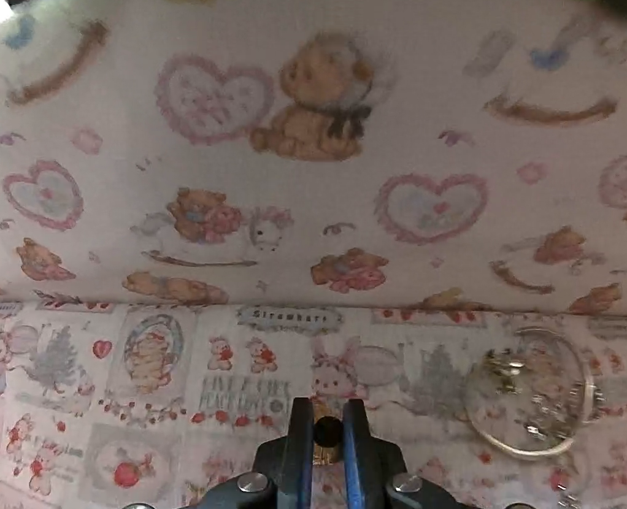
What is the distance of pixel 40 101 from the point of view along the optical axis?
3.09 inches

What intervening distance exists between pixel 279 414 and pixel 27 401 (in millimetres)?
120

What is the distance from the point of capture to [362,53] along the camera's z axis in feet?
0.251

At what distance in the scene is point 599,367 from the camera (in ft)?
0.460

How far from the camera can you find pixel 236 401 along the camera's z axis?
131 millimetres

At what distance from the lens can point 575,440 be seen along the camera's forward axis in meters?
0.119

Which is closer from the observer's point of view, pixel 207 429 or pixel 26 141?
pixel 26 141

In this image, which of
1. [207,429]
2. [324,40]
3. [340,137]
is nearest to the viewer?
[324,40]

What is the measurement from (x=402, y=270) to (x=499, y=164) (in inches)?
2.24

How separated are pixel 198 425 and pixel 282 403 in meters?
0.033

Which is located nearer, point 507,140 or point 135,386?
point 507,140

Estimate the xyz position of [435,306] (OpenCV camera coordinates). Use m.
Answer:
(0.054, 0.022, 0.159)

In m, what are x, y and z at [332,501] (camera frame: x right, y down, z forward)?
(0.006, 0.084, 0.109)

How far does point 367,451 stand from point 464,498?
0.210ft

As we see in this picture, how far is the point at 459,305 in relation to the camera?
0.518ft

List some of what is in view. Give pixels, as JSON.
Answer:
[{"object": "small gold ring", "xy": [327, 435]}]

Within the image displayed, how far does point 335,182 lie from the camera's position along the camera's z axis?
0.107m

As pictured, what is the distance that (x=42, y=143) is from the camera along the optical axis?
0.292ft
